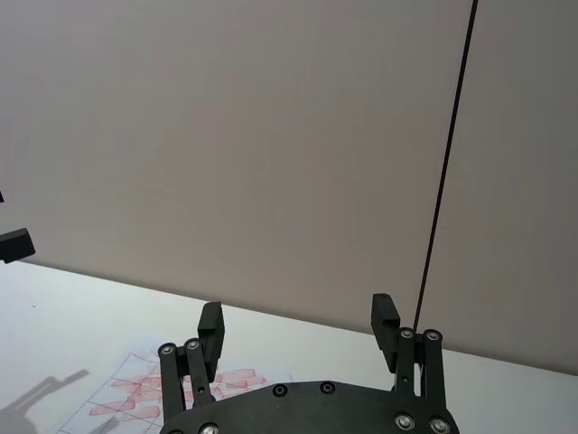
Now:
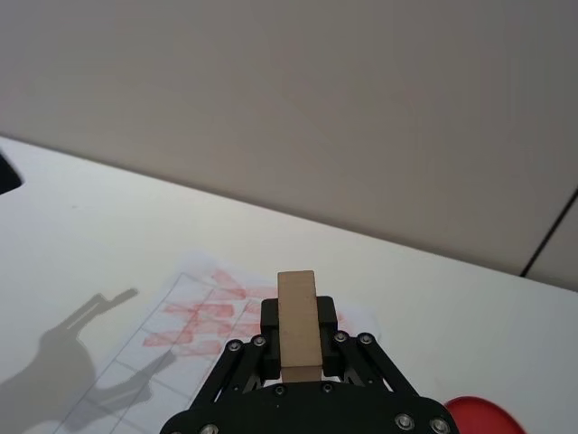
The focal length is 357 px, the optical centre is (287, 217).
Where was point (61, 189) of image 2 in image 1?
[24, 292]
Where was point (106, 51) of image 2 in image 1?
[85, 180]
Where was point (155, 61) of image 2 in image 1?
[124, 187]
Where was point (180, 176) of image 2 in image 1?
[134, 278]
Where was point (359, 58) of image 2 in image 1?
[268, 184]
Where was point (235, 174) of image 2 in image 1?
[182, 273]
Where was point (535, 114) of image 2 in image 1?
[381, 217]
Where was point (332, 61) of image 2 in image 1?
[251, 187]
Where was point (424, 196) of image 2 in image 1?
[326, 280]
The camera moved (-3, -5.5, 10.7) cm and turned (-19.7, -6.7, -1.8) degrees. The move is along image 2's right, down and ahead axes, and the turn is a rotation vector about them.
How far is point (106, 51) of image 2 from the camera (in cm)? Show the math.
Same point in image 1: (85, 180)
Lens distortion: small
Without the rotation = (85, 180) rotated by (19.7, 6.7, 1.8) degrees = (123, 46)
Shift in x = 123 − 106 = 17 px
Pixels from centre = 123 − 287 = -164 px
Depth = (focal length × move right − pixels from centre × move ahead) / shift = (357 × (-3) − (-164) × 10.7) / 17 = (-1071 − (-1754.8)) / 17 = 683.8 / 17 = 40.2 cm
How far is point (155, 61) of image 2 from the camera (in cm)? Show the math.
Same point in image 1: (124, 187)
Lens distortion: small
Without the rotation = (124, 187) rotated by (19.7, 6.7, 1.8) degrees = (163, 54)
Shift in x = 163 − 155 = 8 px, too small to triangulate
Depth ≈ 38.6 cm
